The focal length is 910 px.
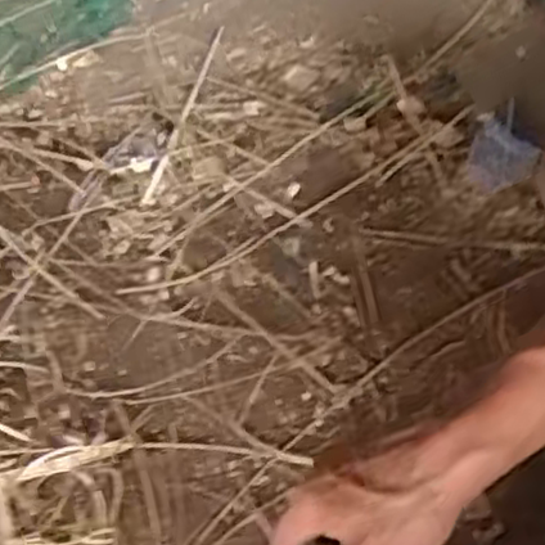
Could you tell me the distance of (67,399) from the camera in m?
0.909

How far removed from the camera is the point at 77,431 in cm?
88.7

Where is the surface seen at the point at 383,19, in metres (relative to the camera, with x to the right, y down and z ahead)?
(0.144, -0.333, 1.296)

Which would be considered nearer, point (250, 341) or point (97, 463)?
point (97, 463)

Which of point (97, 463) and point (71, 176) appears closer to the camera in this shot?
point (97, 463)

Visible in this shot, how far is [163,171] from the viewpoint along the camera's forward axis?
3.568 ft

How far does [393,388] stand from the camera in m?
0.942

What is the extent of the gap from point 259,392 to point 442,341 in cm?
20.3

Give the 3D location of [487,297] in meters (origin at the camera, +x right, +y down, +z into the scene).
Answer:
(0.228, 0.030, 1.013)

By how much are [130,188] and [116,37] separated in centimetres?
27.2

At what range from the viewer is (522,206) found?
108.7 cm

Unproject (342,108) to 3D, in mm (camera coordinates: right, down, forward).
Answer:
(83, -198, 1173)

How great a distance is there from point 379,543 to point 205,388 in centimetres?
50.7

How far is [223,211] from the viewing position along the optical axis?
42.12 inches

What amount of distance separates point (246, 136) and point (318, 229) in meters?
0.173

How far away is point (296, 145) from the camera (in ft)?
3.719

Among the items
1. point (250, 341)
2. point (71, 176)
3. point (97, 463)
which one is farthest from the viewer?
point (71, 176)

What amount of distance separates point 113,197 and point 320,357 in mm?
321

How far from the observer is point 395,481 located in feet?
1.452

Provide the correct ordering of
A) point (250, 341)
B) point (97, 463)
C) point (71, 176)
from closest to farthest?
1. point (97, 463)
2. point (250, 341)
3. point (71, 176)

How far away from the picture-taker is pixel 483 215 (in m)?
1.083

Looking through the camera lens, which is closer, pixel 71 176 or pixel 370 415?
pixel 370 415

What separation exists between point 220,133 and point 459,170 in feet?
0.946
